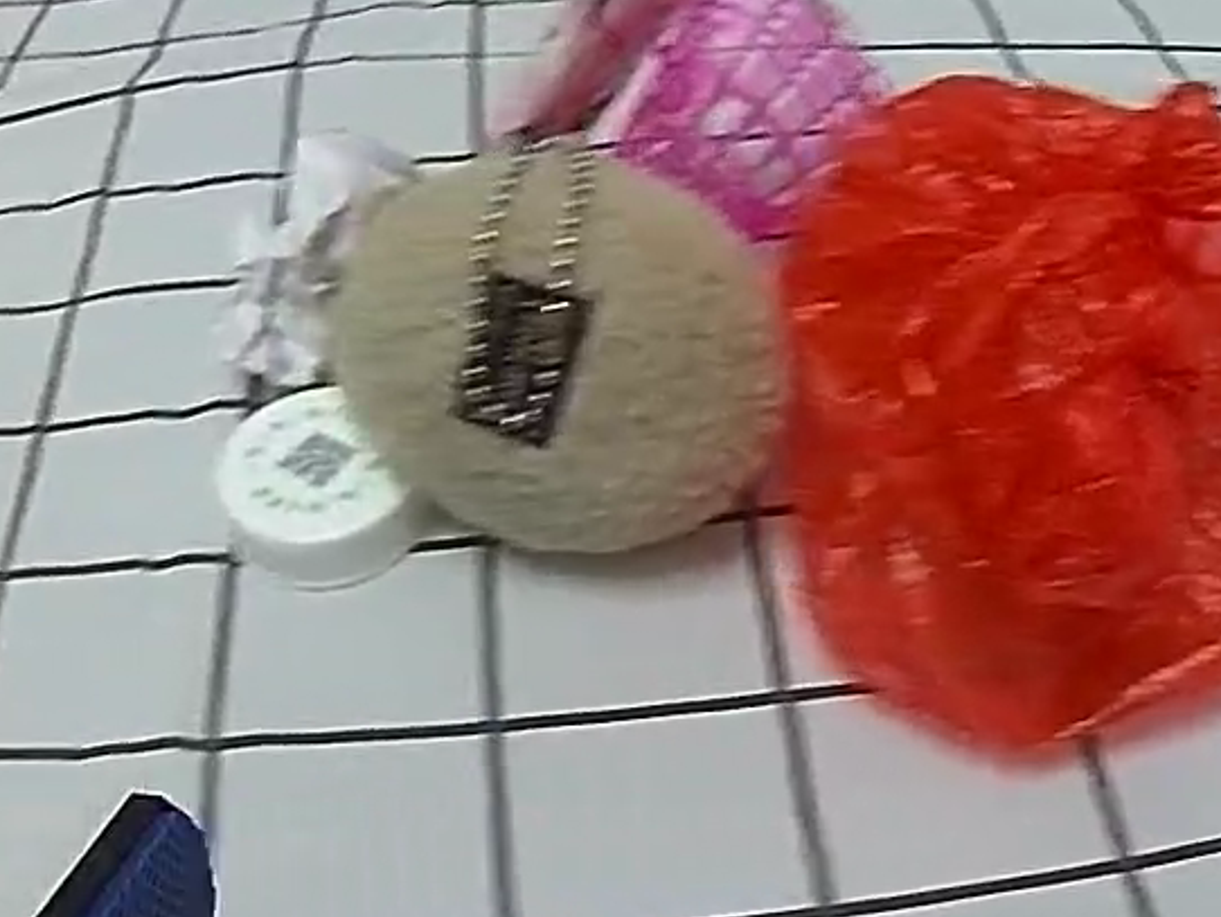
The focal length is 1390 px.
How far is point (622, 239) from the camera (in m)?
0.21
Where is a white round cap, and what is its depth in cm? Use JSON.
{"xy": [309, 508], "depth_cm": 23.0}
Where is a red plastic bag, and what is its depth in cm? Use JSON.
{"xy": [1062, 447], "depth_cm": 17.6}
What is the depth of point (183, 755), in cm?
20.8
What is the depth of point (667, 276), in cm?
20.7
